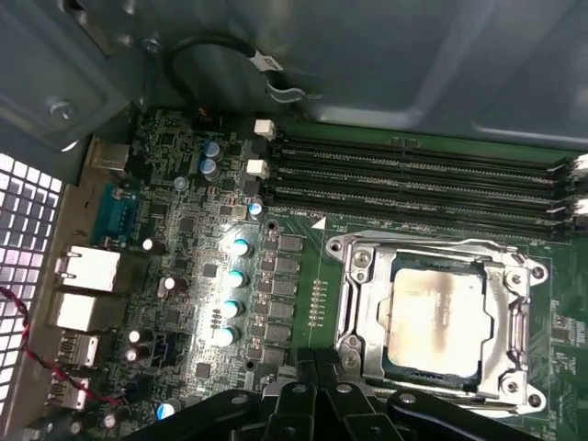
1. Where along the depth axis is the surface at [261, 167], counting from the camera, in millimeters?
Looks like 169mm.
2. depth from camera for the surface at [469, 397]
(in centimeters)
About 15.7cm from the camera.
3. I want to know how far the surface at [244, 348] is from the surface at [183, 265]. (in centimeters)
Looks like 5.1cm.
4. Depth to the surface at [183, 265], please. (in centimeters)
Roughly 18.0cm.
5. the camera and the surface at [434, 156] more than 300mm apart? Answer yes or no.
no
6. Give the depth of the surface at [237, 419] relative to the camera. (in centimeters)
Roughly 9.8cm.
